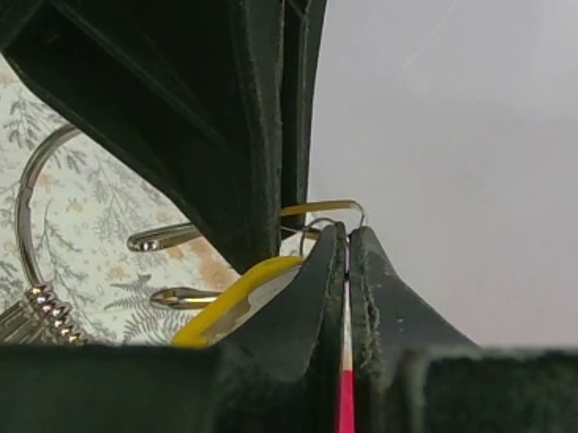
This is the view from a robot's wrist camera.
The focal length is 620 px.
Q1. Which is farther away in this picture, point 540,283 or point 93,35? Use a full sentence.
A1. Between point 540,283 and point 93,35, the object deeper in the scene is point 540,283.

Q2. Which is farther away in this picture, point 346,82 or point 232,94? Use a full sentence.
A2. Between point 346,82 and point 232,94, the object deeper in the scene is point 346,82.

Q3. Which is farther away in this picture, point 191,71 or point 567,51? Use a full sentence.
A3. Between point 191,71 and point 567,51, the object deeper in the scene is point 567,51.

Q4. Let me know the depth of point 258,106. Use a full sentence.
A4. From where the picture was taken, point 258,106 is about 13.0 cm away.

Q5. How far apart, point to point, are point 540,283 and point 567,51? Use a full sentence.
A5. Measured in 3D, the distance from point 540,283 to point 567,51 is 27.9 cm.

